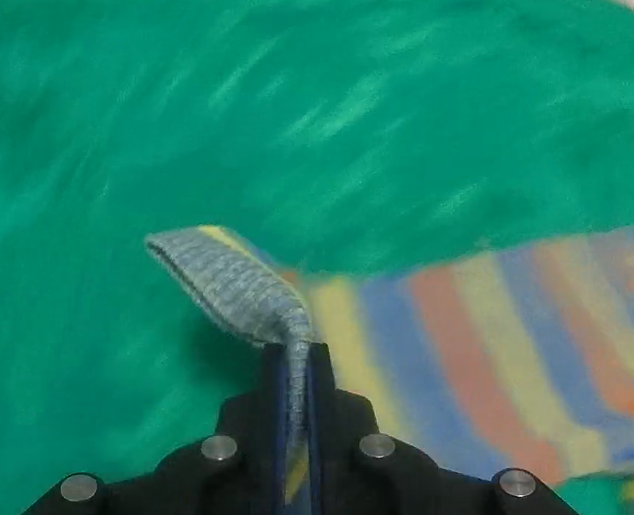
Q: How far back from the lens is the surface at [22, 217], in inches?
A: 8.1 inches.
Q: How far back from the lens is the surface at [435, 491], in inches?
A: 2.5 inches.
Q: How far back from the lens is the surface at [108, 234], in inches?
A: 8.2 inches.
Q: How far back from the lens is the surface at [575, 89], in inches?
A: 14.3 inches.
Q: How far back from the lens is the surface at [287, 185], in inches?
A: 9.4 inches.
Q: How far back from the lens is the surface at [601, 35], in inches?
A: 19.0 inches.
